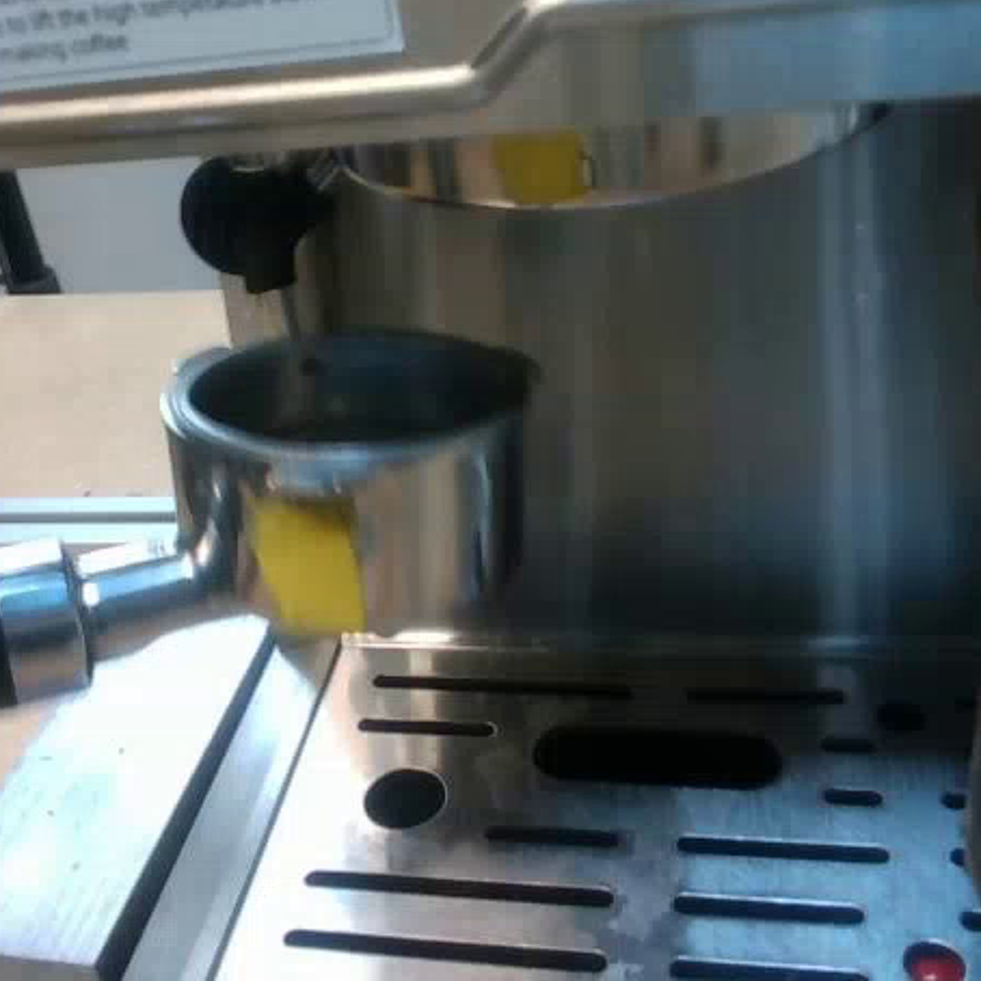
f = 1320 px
What distance is the yellow tag at pixel (307,560) from the camera at? Roughly is fine. Write numbers in words. Twenty-one centimetres.
Is the yellow tag at pixel (307,560)'s width under 3.9 centimetres? Yep.
From this vantage point, how far off is the drip tray at pixel (636,863)? Roughly is fine. Write numbers in words. Twenty-eight centimetres.
What's the range from the camera to the espresso machine at pixel (766,422)? Roughly is fine. Write numbers in words. Thirty centimetres.
